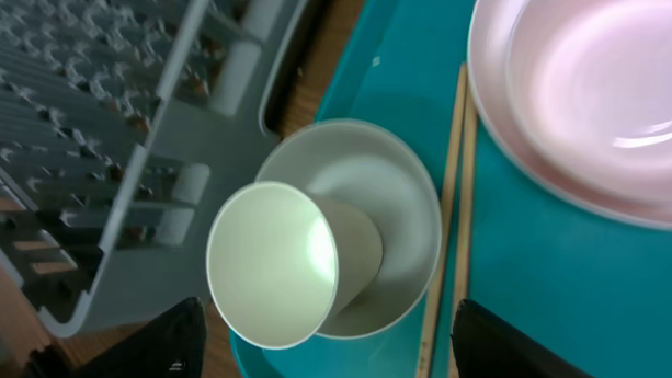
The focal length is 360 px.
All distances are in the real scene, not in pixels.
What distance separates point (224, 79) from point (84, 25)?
0.270 metres

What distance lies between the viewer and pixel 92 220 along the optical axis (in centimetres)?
32.6

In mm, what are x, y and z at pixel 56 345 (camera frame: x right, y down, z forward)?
(-306, 172, 379)

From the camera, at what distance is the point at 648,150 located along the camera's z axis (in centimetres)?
17.4

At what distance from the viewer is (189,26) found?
0.613 feet

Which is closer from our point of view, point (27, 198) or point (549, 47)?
point (549, 47)

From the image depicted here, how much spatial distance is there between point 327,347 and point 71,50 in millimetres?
404

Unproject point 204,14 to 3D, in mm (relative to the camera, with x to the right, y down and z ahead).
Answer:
(-70, -93, 187)

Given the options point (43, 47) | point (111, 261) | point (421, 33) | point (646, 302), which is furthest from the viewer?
point (43, 47)

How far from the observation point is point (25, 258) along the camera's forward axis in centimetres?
25.2

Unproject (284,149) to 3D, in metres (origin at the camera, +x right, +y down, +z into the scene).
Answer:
(-0.032, -0.024, 0.219)

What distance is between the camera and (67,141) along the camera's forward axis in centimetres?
36.2

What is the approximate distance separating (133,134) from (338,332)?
278 millimetres

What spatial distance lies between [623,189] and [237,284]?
19.6cm

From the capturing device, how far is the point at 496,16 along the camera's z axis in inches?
7.97

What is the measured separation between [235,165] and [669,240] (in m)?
0.250

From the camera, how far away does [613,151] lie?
17.9cm

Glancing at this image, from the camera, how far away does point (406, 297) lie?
0.194 m

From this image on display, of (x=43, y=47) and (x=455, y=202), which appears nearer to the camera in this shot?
(x=455, y=202)

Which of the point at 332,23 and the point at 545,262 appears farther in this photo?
the point at 332,23

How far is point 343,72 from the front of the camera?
0.246 m

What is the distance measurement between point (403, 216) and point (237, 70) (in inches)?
5.54

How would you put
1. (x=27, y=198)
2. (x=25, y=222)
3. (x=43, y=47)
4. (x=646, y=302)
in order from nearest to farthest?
(x=646, y=302)
(x=25, y=222)
(x=27, y=198)
(x=43, y=47)
